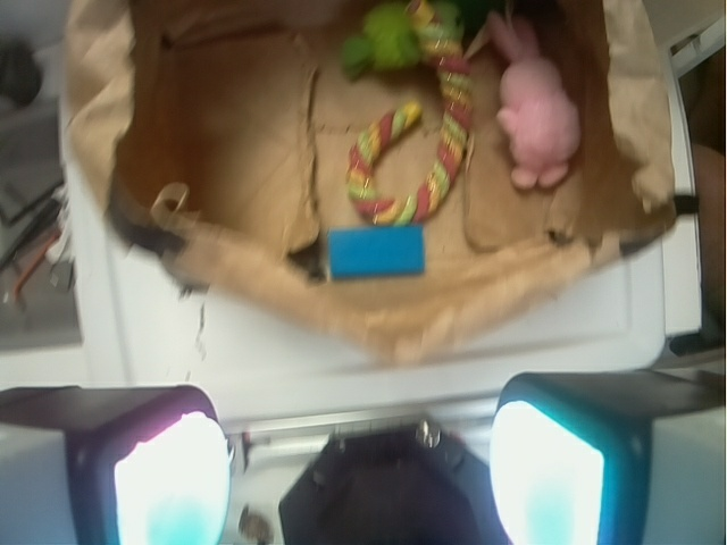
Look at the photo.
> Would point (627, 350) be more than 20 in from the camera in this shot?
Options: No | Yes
No
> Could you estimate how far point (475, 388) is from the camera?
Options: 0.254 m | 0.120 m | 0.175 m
0.254 m
